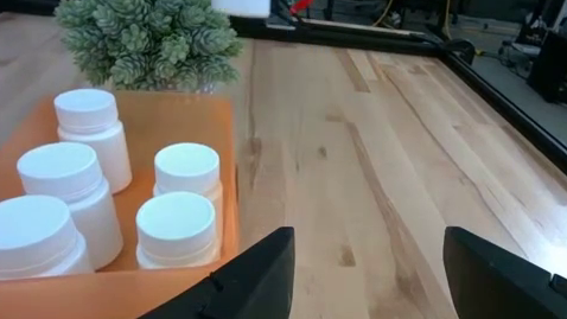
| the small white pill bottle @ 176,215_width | 3 cm |
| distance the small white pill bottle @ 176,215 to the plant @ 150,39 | 20 cm |
